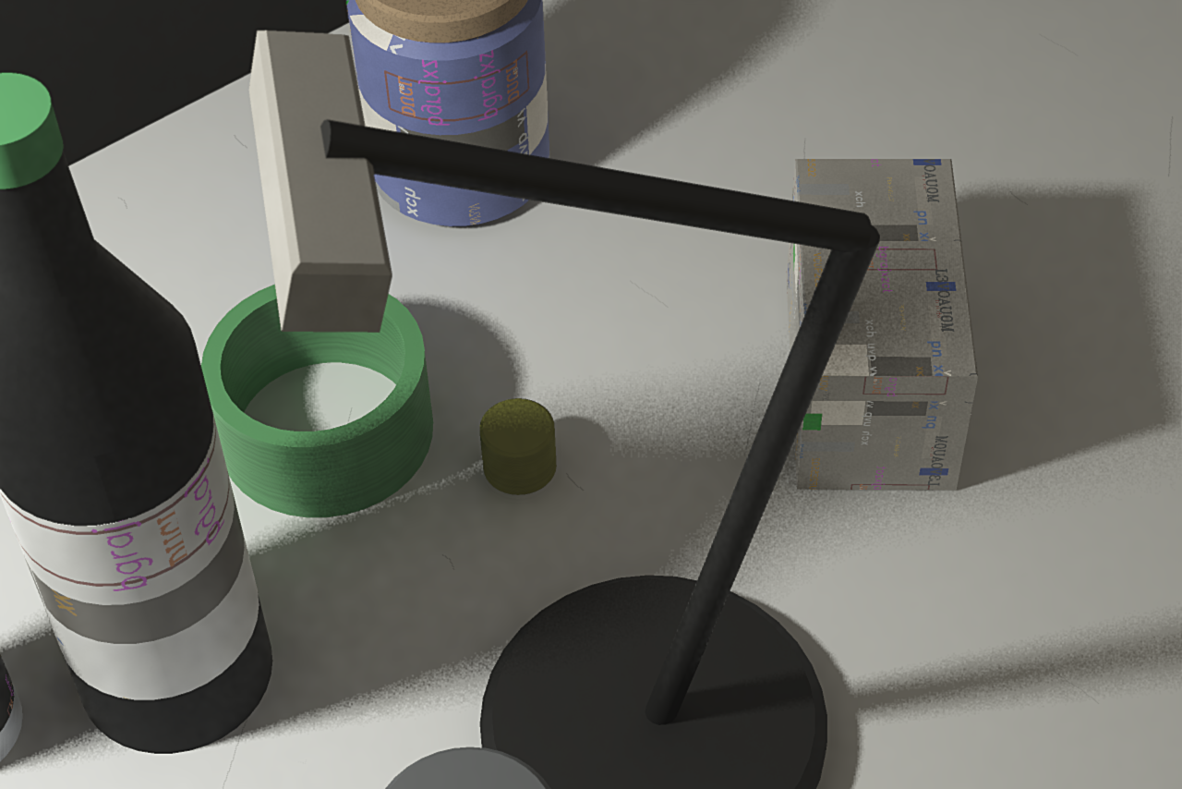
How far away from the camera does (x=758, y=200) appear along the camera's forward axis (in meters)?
0.601

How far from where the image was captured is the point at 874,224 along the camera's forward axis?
0.885 metres

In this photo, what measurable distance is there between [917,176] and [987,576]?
0.170 m

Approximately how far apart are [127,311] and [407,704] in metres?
0.231

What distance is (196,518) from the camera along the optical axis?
0.730 metres

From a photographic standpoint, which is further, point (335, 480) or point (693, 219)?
point (335, 480)

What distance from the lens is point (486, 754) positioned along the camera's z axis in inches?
26.90

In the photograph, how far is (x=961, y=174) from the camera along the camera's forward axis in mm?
1008

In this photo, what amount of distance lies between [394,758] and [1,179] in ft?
0.991

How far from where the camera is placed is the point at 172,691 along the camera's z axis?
0.788 m

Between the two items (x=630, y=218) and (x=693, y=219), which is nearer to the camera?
(x=693, y=219)

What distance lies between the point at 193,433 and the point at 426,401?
19.6 centimetres

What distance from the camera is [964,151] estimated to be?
3.338 feet

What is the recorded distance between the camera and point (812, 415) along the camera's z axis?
0.855 m

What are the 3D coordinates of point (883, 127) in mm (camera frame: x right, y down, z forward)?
(140, -128, 1029)

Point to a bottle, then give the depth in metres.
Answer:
[116, 467], 0.685 metres

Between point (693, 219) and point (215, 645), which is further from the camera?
point (215, 645)

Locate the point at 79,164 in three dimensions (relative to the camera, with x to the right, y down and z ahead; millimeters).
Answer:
(-244, -109, 1022)
